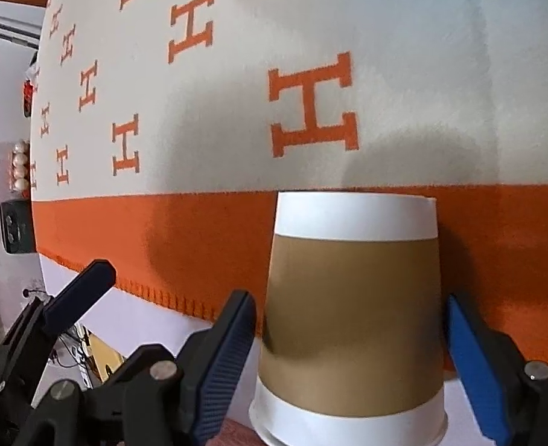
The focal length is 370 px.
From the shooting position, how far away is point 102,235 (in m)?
0.31

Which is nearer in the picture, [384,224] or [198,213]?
[384,224]

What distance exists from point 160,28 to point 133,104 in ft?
0.20

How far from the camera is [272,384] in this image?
0.11 meters

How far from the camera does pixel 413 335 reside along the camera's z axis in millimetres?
97

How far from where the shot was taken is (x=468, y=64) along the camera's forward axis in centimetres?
11.2

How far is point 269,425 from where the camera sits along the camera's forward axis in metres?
0.11

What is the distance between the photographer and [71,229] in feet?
1.22

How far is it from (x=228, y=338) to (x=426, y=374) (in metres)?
0.06

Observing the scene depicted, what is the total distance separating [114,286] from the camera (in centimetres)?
30.9

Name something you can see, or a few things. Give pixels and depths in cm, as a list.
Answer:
- brown paper cup (351, 327): 9.6 cm

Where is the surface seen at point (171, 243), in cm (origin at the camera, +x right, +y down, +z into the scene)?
(-6.8, 1.4, 23.9)

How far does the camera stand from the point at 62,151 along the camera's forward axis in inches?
14.81

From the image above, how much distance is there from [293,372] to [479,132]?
103mm

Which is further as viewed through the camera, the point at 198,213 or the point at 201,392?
the point at 198,213

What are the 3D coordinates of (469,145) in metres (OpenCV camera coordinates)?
(0.070, -0.028, 0.117)

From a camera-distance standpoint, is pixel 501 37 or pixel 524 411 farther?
pixel 501 37

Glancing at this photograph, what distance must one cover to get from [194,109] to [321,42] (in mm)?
92
